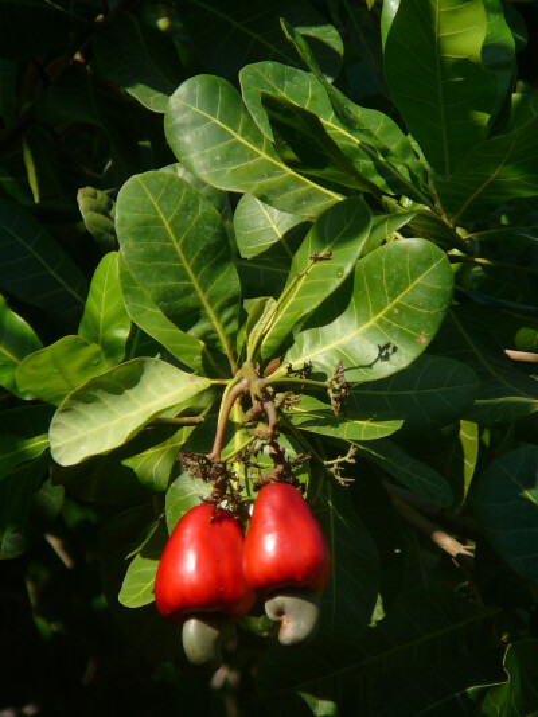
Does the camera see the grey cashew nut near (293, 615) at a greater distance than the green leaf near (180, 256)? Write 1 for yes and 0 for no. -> 0
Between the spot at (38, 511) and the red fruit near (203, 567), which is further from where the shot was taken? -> the spot at (38, 511)
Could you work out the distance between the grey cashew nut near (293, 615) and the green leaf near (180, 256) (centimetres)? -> 26.4 cm
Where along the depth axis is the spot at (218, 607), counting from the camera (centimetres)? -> 76.7 cm
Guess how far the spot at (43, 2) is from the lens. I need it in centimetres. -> 113.9 cm
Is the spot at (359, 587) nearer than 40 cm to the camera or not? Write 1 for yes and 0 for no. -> 0
